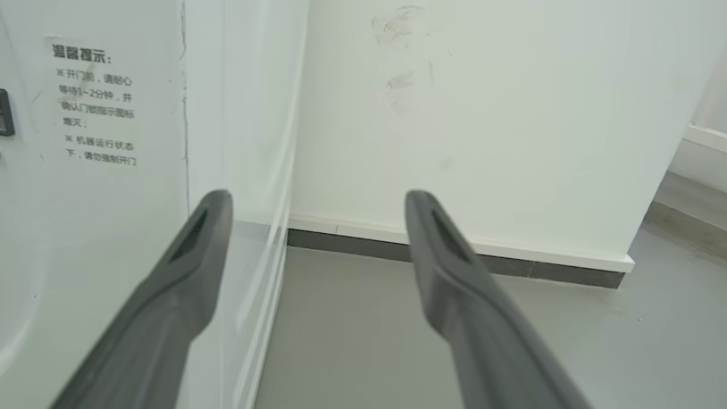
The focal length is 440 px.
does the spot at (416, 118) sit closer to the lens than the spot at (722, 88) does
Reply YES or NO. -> YES
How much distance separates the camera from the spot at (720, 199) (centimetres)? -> 130.1 cm
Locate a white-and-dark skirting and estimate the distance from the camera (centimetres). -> (529, 268), 95.2 cm
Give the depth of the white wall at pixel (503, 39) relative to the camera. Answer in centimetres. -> 74.8 cm
